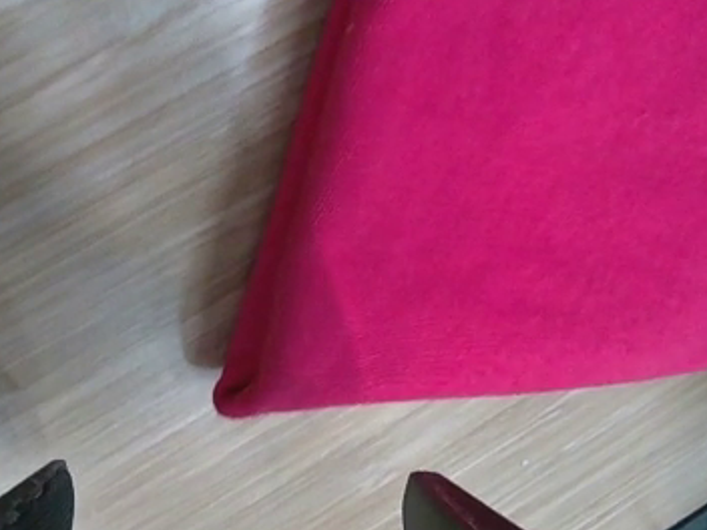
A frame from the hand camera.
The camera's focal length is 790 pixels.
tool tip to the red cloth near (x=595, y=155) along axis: 2.1 inches.
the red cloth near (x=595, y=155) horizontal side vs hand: Right.
